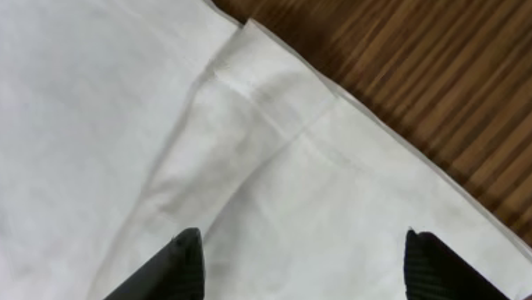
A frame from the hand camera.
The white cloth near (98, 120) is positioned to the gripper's left.
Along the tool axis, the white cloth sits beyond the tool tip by 0.108 m.
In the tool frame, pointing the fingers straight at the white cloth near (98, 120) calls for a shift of 0.100 m left and 0.029 m down.
